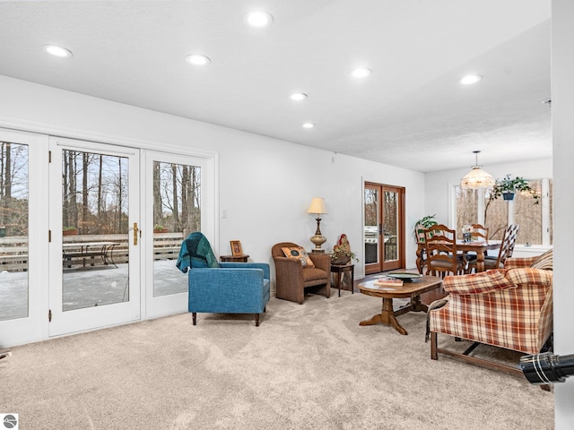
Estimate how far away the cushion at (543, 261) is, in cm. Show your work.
Edge pixels: (530, 266), (552, 266)
Physical span: about 16.9 cm
Span in the image = 552 - 530 = 22 px
Focal length: about 350 px
Depth = focal length * physical span / span in the image = 350 * 16.9 / 22 = 268.9 cm
